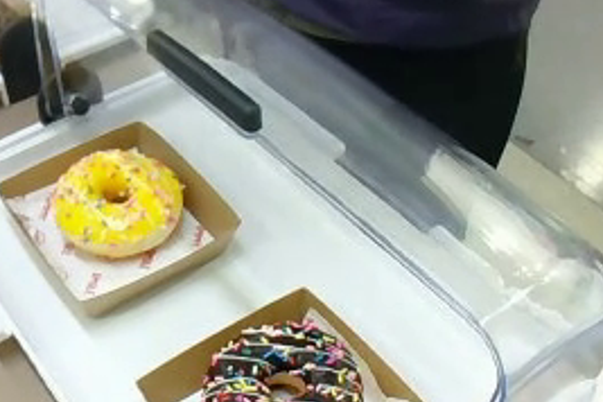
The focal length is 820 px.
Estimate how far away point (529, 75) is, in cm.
208.0
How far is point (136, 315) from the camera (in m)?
0.548
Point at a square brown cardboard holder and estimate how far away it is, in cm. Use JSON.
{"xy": [206, 202], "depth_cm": 58.8}
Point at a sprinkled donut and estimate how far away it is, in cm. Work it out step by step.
Pixel: (285, 387)
Endpoints: (204, 394), (362, 394)
Span in pixels = 362 − 204 = 158 px
Physical span ≈ 9.1 cm
Distance = focal length × physical span / span in pixels = 820 × 9.1 / 158 = 47.2 cm
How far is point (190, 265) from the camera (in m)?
0.566
